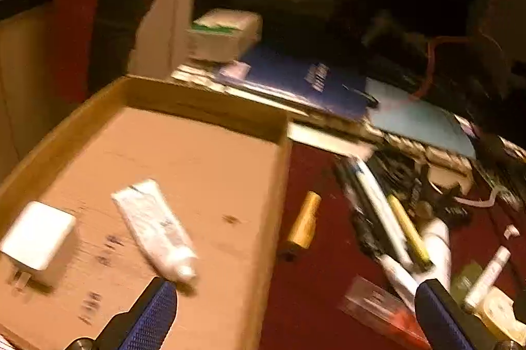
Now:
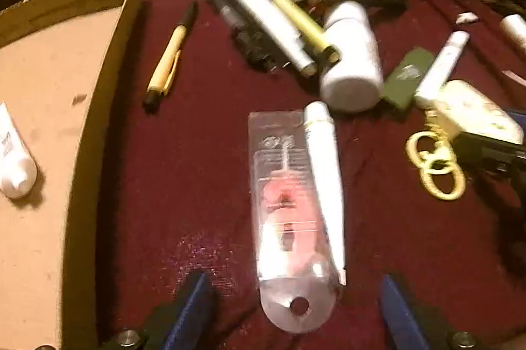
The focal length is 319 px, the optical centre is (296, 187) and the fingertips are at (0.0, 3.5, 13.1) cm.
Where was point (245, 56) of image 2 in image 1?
[359, 239]
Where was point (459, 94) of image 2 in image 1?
[496, 298]
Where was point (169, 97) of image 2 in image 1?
[304, 254]
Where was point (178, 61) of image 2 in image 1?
[315, 227]
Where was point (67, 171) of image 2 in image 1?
[231, 288]
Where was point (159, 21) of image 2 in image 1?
[294, 173]
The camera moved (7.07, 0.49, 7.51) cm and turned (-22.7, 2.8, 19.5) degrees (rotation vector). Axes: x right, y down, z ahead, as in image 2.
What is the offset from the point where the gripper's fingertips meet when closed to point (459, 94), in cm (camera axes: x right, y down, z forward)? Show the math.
Same point in image 1: (496, 298)
Lens distortion: too large to triangulate
Depth by eye ≈ 17.9 cm
Right of the camera ≈ 10.5 cm
Down from the camera ≈ -6.0 cm
Offset = (right, down, depth) − fingertips = (10.5, -6.0, 17.9) − (0.0, 3.5, 13.1) = (10.5, -9.5, 4.8) cm
Between the fingers? no
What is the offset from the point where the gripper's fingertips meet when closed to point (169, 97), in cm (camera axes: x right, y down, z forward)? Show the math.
Same point in image 1: (304, 254)
Lens distortion: too large to triangulate
Depth by eye ≈ 17.4 cm
Right of the camera ≈ -7.5 cm
Down from the camera ≈ -5.3 cm
Offset = (right, down, depth) − fingertips = (-7.5, -5.3, 17.4) − (0.0, 3.5, 13.1) = (-7.5, -8.8, 4.3) cm
Between the fingers? no
